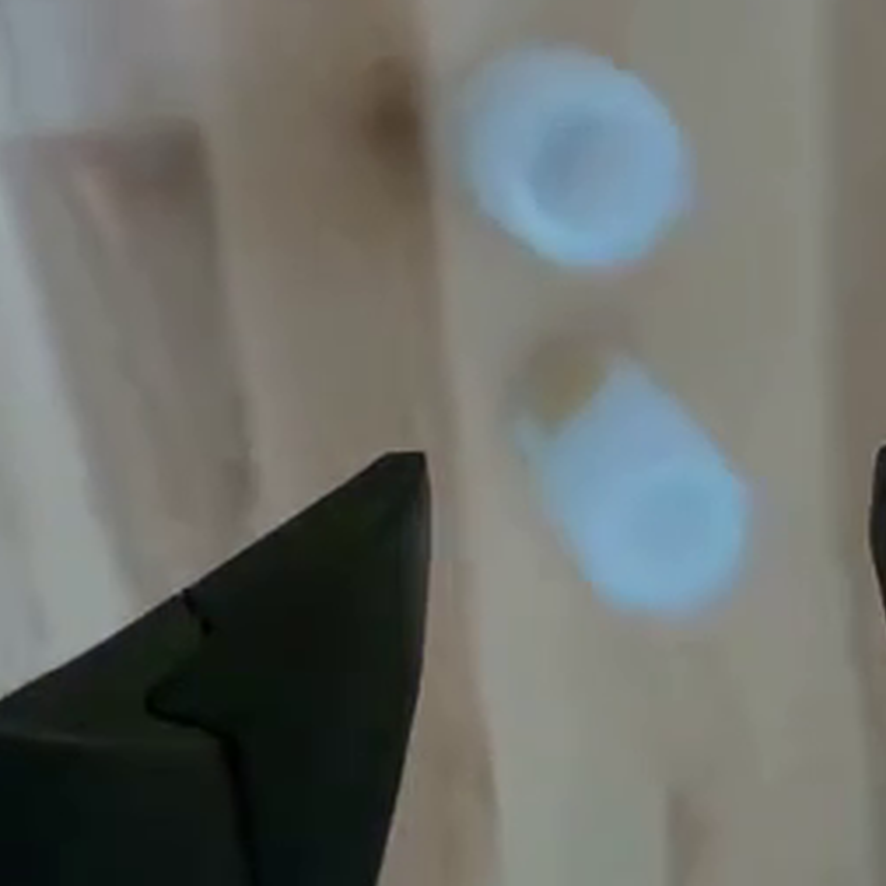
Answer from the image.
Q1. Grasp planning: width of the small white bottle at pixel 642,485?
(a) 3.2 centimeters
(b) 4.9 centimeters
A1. a

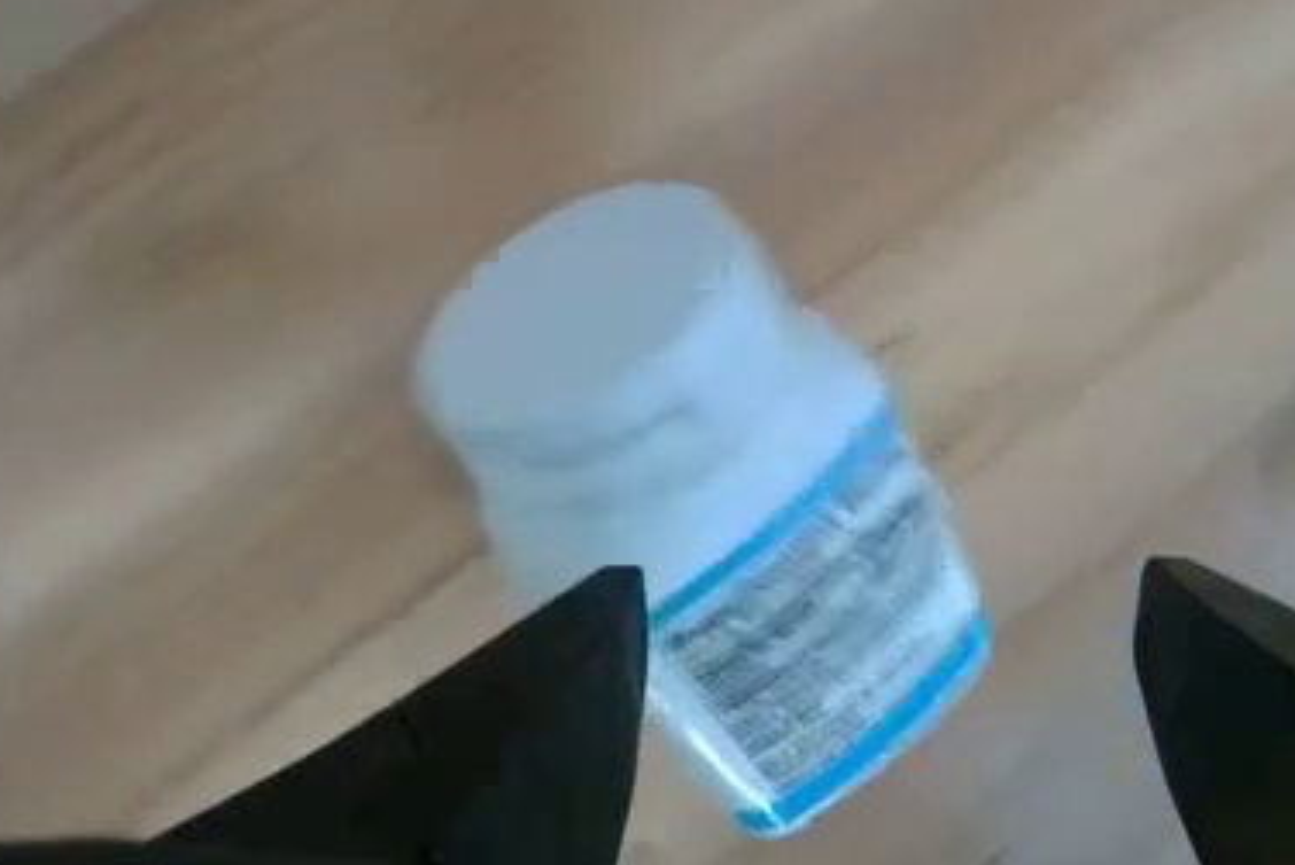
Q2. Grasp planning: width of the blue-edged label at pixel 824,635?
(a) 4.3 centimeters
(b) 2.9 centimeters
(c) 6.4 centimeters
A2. a

